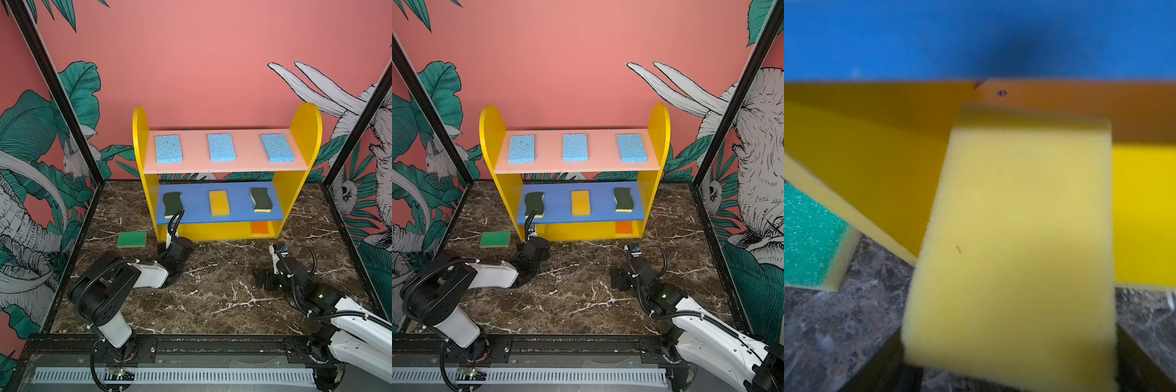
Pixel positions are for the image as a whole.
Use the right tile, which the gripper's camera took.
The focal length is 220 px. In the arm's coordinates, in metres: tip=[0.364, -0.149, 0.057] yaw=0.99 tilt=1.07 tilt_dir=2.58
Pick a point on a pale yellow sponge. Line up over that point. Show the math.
Pale yellow sponge: pixel (1015, 238)
Going straight down, the gripper lands at: (1005, 316)
Gap right in the picture ≈ 0.005 m
Gap up in the picture ≈ 0.019 m
Picture right, in the arm's axes = (cos(yaw), sin(yaw)) = (cos(0.99), sin(0.99)) = (0.549, 0.836)
Picture up, in the arm's axes = (-sin(yaw), cos(yaw)) = (-0.836, 0.549)
Move = gap right × picture right + gap up × picture up = 0.005 × (0.549, 0.836) + 0.019 × (-0.836, 0.549) = (-0.013, 0.015) m
Goal = tip + move = (0.364, -0.149) + (-0.013, 0.015) = (0.351, -0.134) m
Distance to move = √((-0.013)² + 0.015²) = 0.01985 m
Lined up before moving (within 0.02 m)? 0.01985 < 0.02, so yes
